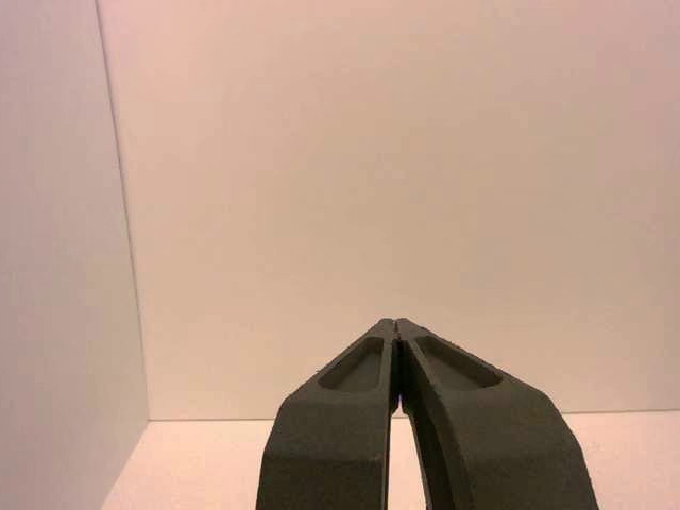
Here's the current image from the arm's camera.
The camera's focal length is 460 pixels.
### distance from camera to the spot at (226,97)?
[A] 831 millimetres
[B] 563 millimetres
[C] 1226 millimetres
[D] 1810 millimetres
B

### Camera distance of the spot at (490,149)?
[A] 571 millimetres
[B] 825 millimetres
A

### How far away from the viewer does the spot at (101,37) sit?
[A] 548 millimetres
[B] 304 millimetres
A

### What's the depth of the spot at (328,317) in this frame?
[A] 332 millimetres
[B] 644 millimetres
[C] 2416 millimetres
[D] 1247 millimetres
B

